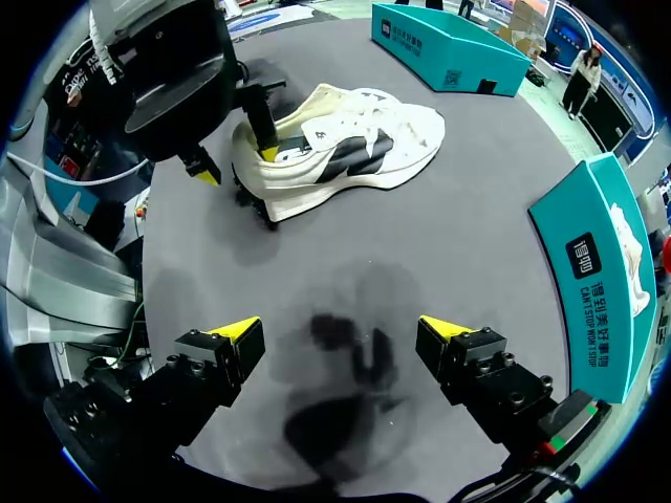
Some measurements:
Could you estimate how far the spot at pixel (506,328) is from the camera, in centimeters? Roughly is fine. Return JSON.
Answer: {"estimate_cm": 21}
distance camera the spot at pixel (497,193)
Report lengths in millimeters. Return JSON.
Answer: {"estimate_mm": 273}
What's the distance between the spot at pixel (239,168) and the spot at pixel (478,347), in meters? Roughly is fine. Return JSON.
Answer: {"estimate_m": 0.24}
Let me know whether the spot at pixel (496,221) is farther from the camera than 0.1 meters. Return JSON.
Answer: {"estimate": true}
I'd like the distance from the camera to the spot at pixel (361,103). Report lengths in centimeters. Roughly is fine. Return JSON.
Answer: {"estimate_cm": 22}
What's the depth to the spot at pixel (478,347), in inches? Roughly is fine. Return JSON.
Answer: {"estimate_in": 3}
